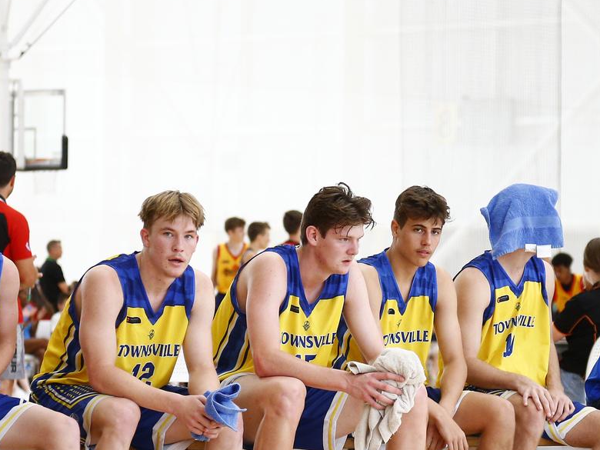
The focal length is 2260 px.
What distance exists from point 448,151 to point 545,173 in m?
1.17

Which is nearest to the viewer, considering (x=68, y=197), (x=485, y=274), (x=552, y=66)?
(x=485, y=274)

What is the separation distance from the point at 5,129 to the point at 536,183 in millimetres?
6853

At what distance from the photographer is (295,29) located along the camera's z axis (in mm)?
26459

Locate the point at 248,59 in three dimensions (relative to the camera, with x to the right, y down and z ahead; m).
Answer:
(-0.60, -1.92, 26.18)

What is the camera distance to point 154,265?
23.2 feet

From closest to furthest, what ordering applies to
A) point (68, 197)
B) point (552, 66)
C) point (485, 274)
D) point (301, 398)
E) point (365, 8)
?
point (301, 398), point (485, 274), point (552, 66), point (365, 8), point (68, 197)

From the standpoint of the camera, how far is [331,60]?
26.1 metres

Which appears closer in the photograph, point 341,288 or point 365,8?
point 341,288

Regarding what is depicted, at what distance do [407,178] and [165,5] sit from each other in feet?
24.0

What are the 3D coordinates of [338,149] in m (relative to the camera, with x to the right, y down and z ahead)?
(0.44, -0.87, 26.03)

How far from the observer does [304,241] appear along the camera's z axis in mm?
7520

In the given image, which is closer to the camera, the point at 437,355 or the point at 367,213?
the point at 367,213

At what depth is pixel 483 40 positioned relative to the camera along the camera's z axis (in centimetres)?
1852

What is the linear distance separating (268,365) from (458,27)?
11881mm

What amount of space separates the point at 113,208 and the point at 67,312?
729 inches

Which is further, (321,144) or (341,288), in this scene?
(321,144)

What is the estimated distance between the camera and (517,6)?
18.7 meters

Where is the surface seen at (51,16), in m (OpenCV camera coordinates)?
(-2.78, -2.33, 25.26)

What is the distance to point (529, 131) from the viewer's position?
18164 millimetres

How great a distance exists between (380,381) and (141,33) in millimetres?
19474

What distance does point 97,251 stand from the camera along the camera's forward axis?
86.1 feet

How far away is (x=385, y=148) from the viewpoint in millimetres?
21573
